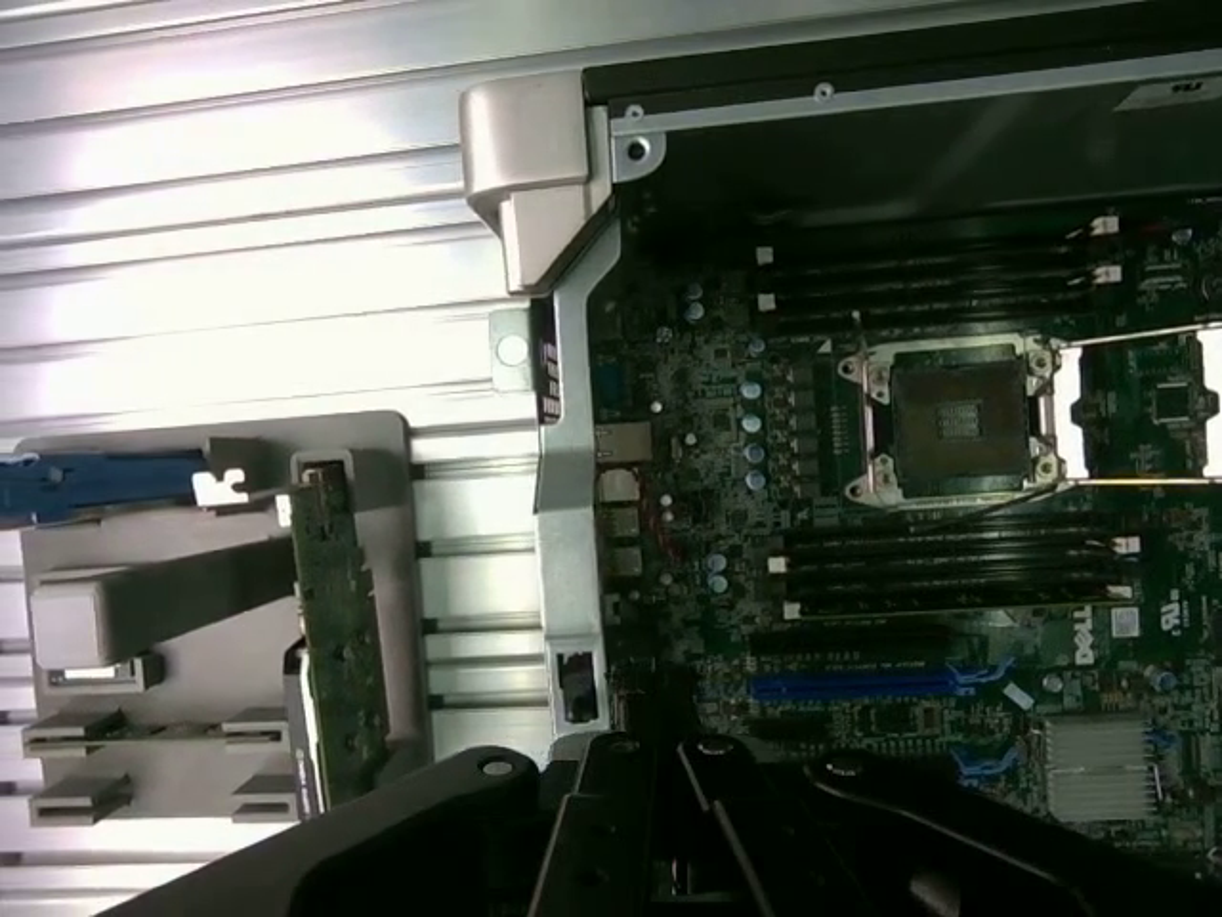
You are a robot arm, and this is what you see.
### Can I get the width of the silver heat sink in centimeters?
approx. 4.4 cm

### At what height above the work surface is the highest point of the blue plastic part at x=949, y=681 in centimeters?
approx. 2.7 cm

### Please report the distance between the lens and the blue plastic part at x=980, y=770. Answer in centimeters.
approx. 33.7 cm

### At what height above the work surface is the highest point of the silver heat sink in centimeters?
approx. 1.7 cm

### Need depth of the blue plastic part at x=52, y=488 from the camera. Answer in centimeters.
approx. 26.4 cm

